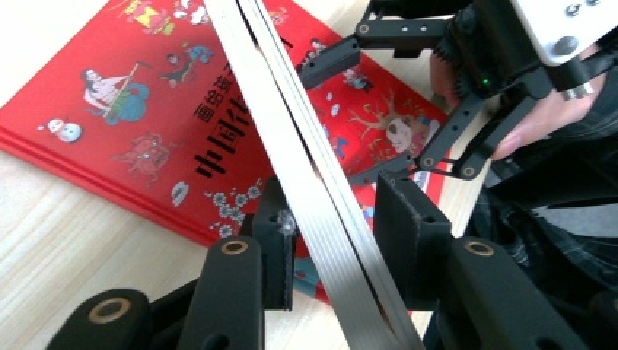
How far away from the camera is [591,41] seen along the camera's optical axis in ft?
0.392

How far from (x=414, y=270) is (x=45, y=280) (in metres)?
0.159

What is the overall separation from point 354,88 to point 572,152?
0.326 metres

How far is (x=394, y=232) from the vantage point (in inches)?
3.49

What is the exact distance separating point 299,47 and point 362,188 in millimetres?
106

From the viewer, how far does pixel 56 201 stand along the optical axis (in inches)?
5.86

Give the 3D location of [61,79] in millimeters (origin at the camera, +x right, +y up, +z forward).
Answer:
(-120, 47, 153)

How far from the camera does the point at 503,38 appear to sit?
151mm

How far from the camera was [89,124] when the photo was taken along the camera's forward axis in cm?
15.3

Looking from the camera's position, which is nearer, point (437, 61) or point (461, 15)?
point (461, 15)

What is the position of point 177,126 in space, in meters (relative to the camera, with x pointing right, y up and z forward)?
(-0.071, 0.026, 0.170)

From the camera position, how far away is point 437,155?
0.581 ft

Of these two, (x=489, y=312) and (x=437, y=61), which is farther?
(x=437, y=61)

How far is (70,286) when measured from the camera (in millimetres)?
143

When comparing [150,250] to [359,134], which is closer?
[150,250]

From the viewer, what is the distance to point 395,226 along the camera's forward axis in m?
0.087

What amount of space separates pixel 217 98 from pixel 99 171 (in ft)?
0.236
